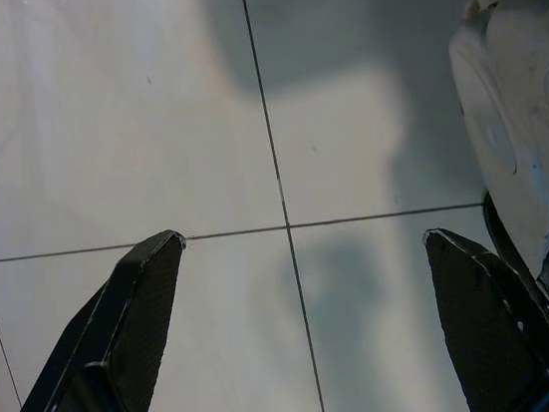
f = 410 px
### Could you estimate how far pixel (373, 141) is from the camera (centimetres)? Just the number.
43.6

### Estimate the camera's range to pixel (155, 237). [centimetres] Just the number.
10.8

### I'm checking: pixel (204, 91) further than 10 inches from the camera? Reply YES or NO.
YES

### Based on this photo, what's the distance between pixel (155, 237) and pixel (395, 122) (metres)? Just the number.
0.366

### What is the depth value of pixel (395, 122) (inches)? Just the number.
16.7

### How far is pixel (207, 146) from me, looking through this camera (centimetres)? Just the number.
50.2

